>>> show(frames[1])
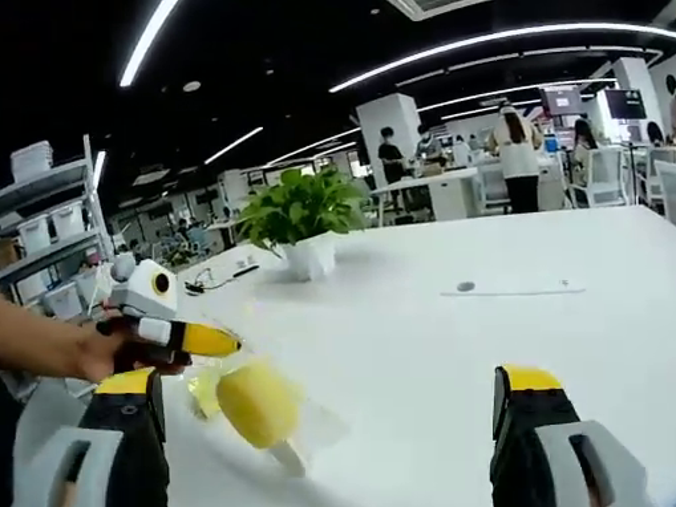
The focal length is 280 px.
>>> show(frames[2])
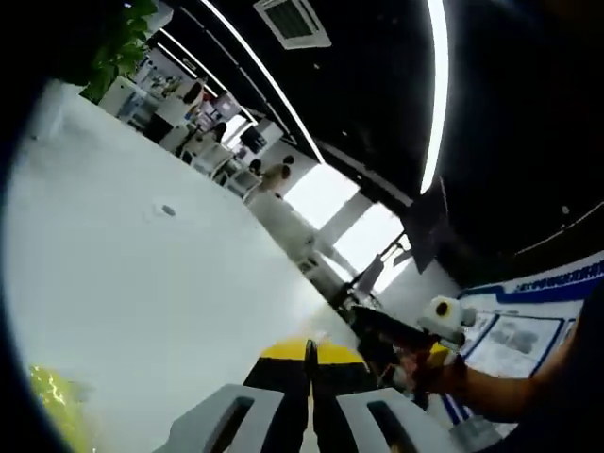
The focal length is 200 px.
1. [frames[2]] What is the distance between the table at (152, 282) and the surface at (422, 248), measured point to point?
Going straight from the table at (152, 282) to the surface at (422, 248) covers 1223 mm.
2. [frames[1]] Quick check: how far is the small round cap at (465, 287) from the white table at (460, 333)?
Taking depth into account, the small round cap at (465, 287) and the white table at (460, 333) are 161 mm apart.
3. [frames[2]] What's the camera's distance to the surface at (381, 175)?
The surface at (381, 175) is at a depth of 4041 mm.
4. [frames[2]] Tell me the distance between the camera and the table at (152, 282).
The table at (152, 282) sits 215 mm from the camera.
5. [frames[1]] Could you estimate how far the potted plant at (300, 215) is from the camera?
Seen from the camera, the potted plant at (300, 215) lies at a depth of 703 mm.
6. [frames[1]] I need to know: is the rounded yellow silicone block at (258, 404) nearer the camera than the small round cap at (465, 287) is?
Yes.
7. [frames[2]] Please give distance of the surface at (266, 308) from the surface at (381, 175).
From the surface at (266, 308) to the surface at (381, 175) it is 4317 mm.
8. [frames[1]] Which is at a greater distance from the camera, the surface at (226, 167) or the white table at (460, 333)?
Between the surface at (226, 167) and the white table at (460, 333), the more distant from the lens is the surface at (226, 167).
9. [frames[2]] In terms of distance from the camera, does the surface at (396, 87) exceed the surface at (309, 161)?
No.
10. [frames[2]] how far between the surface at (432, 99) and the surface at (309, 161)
In the real scene, the surface at (432, 99) and the surface at (309, 161) are separated by 4831 mm, point to point.
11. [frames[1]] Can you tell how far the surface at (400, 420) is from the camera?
The distance from the camera to the surface at (400, 420) is 274 mm.
